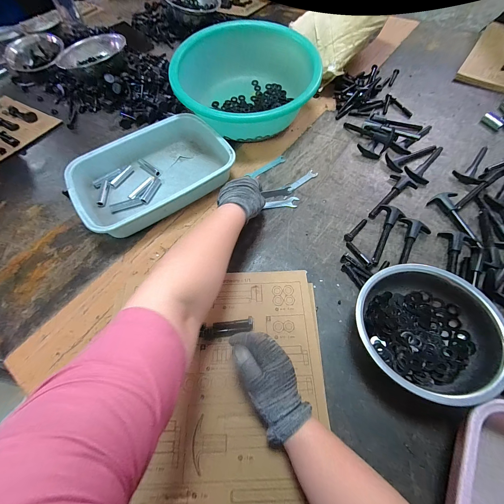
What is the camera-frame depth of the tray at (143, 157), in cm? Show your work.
Edge pixels: (76, 214), (225, 139)
Physical size parallel to the image plane ≈ 35.7 cm
Size in the image = sqrt((225 - 76)^2 + (214 - 139)^2) = 167 px
Focal length ≈ 240 px
Depth = focal length * physical size / size in the image = 240 * 35.7 / 167 = 51.3 cm
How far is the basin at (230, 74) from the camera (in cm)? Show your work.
Edge pixels: (168, 79), (322, 79)
Physical size parallel to the image plane ≈ 39.6 cm
Size in the image = 322 - 168 = 154 px
Depth = focal length * physical size / size in the image = 240 * 39.6 / 154 = 61.7 cm
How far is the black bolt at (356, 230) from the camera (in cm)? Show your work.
Edge pixels: (344, 241), (367, 221)
Physical size parallel to the image plane ≈ 5.7 cm
Size in the image = sqrt((367 - 344)^2 + (241 - 221)^2) = 30 px
Depth = focal length * physical size / size in the image = 240 * 5.7 / 30 = 45.6 cm
